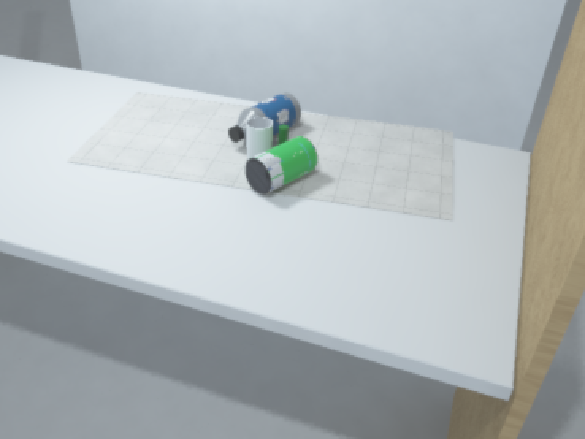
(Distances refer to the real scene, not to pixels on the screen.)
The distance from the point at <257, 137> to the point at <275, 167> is 4 inches.
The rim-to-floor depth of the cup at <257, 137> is 3 inches.
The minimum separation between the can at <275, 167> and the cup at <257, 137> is 1 inch.
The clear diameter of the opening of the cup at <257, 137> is 2 inches.
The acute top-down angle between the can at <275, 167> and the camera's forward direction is 43 deg.
